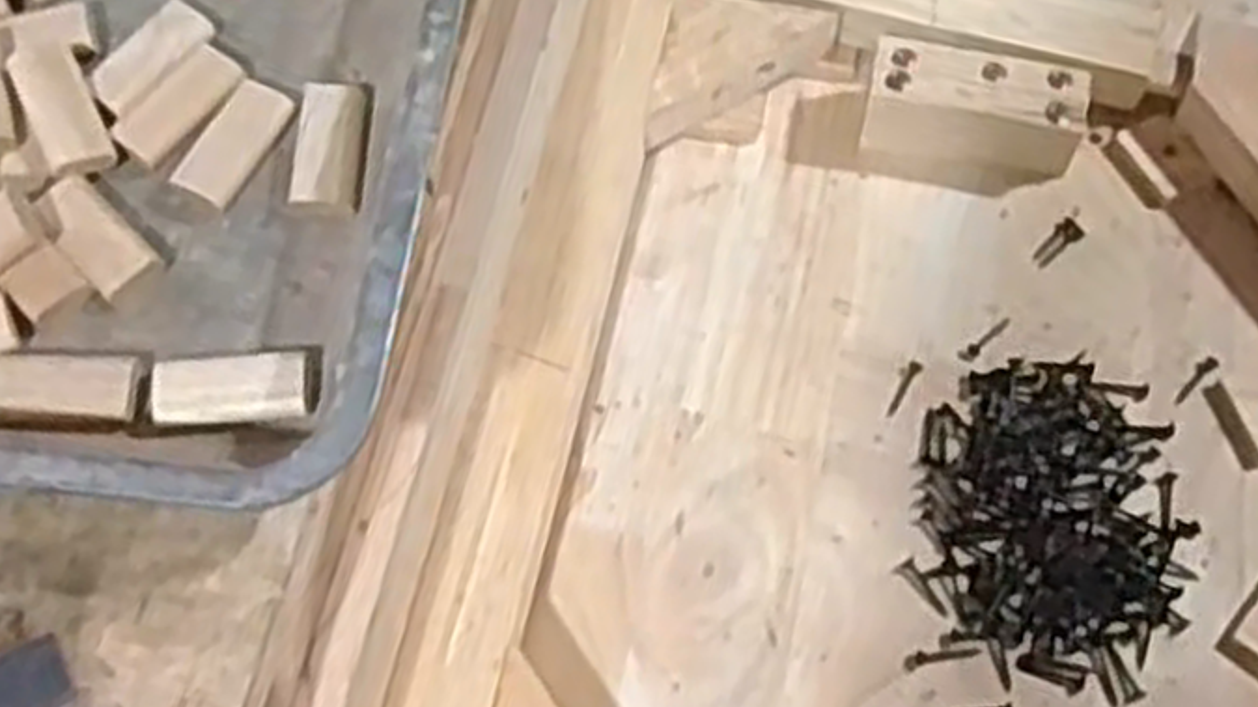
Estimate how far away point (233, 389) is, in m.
0.496
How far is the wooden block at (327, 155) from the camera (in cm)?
54.7
